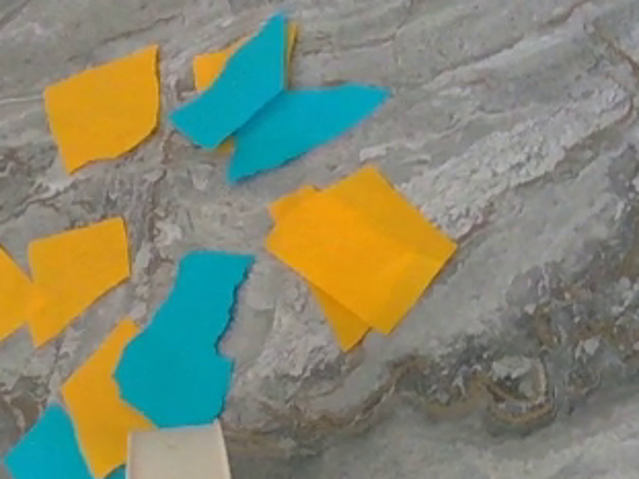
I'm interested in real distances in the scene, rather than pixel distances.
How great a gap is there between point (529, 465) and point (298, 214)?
11.7 centimetres

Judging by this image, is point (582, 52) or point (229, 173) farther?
point (229, 173)

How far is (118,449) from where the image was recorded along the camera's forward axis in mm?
286

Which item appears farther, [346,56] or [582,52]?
[346,56]

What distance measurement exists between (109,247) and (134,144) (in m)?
0.050

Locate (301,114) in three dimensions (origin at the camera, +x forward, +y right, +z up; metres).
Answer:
(0.326, -0.008, 0.050)

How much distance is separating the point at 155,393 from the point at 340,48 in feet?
0.518

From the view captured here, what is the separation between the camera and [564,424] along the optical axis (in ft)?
0.799

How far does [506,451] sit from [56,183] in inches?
9.03

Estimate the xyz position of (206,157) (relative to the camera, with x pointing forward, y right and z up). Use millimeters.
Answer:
(336, -48, 35)

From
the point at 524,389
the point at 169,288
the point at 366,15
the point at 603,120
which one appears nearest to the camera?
the point at 524,389

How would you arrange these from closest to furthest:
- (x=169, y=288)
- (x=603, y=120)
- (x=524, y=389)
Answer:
(x=524, y=389) → (x=603, y=120) → (x=169, y=288)

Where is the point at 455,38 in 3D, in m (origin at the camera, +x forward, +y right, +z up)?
(0.316, 0.050, 0.077)

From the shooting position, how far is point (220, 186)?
0.326m

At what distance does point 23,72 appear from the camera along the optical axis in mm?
408

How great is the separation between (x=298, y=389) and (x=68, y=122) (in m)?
0.187

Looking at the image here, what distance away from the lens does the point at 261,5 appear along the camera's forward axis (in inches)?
14.29

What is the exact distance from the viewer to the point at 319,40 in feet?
1.118

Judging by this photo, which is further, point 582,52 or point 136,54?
point 136,54

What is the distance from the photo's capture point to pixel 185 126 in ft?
1.117

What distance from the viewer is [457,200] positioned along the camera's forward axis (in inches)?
11.27

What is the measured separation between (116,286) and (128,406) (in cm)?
5.4

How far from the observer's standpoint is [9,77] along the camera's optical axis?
0.411m
